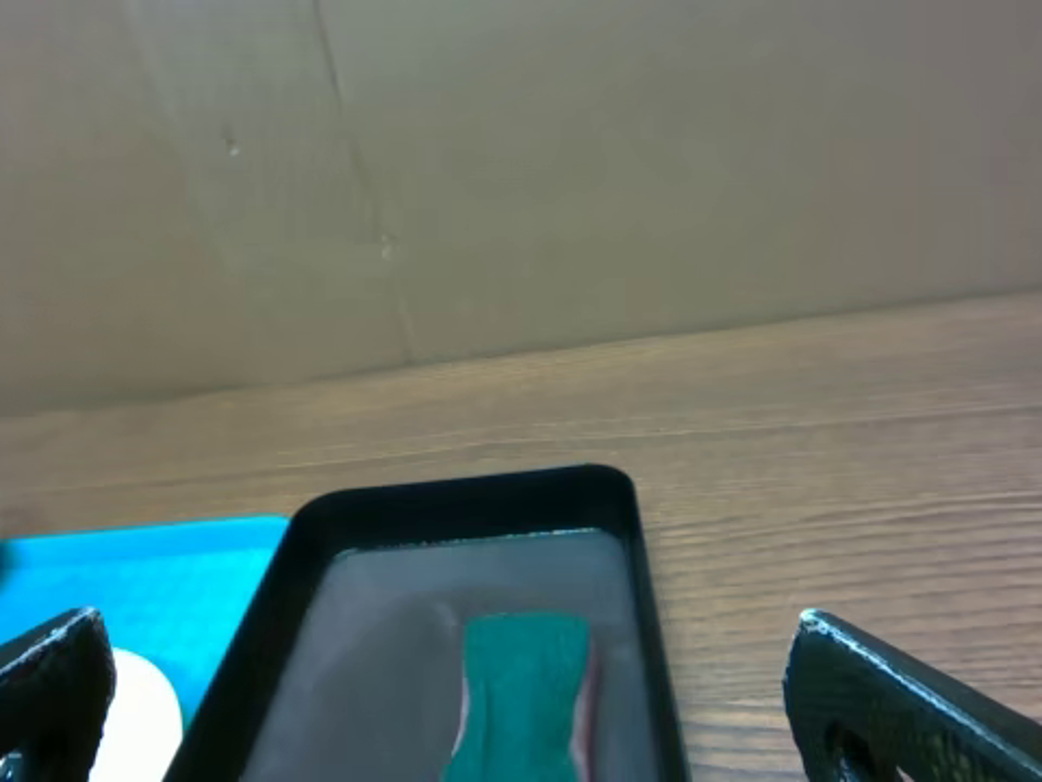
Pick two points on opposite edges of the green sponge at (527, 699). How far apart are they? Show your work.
True span ≈ 4.9 cm
Opposite edges: (464, 695), (592, 704)
Span in the image = √((592 - 464)² + (704 - 695)²) = 128 px
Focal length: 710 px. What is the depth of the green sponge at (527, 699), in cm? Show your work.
Depth = focal length · true span / span in the image = 710 · 4.9 / 128 = 27.2 cm
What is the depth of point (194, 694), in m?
0.339
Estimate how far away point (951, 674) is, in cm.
27.3
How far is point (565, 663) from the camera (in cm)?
27.9
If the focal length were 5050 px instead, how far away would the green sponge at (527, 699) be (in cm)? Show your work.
Depth = focal length · true span / span in the image = 5050 · 4.9 / 128 = 193.3 cm
